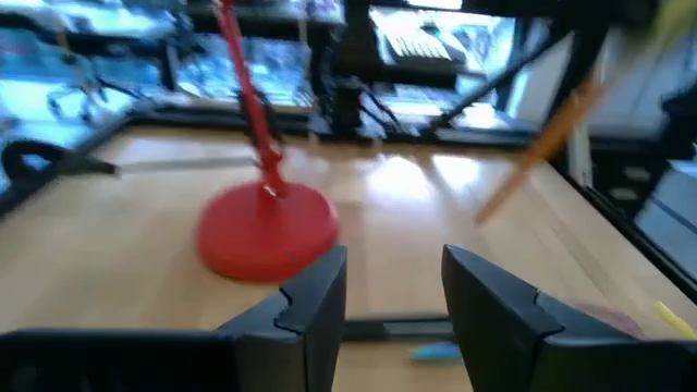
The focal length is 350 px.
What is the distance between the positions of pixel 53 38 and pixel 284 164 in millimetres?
1573

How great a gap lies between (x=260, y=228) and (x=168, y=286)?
3.85 inches

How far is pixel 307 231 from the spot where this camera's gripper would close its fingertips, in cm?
25.6

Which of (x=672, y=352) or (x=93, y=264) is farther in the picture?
(x=93, y=264)

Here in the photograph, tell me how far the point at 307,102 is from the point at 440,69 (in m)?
0.331

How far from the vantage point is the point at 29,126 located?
212.8 cm

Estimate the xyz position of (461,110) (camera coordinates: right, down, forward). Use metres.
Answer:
(0.198, -0.160, 0.634)

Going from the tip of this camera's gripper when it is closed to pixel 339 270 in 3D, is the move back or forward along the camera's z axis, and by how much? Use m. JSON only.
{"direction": "back", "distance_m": 0.024}

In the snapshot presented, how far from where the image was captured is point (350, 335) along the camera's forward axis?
289 millimetres

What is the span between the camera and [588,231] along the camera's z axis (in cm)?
44.9

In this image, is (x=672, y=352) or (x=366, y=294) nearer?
(x=672, y=352)

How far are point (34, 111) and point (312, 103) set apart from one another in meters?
2.656

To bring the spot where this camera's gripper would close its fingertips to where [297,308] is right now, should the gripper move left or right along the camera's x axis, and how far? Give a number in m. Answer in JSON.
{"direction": "left", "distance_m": 0.020}

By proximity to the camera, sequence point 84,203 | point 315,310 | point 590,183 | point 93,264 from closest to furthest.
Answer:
point 315,310 → point 93,264 → point 84,203 → point 590,183

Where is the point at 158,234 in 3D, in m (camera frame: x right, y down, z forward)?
(-0.205, 0.038, 0.372)

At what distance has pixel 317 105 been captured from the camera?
682 mm

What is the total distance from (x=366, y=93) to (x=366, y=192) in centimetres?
19.9

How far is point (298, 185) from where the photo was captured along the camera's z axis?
0.421m

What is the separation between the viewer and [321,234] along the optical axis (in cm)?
36.0

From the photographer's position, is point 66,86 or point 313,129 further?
point 66,86

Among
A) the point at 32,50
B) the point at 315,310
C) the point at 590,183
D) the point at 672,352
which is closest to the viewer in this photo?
the point at 672,352

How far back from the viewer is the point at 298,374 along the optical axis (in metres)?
0.061

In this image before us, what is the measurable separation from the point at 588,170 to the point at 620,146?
0.451ft

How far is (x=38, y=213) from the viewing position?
0.379m

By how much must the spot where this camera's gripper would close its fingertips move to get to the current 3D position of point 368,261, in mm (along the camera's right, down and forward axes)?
(8, 47, 262)

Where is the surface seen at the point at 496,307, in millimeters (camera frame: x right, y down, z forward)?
(28, 21, 67)

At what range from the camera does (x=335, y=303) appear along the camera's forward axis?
0.277 ft
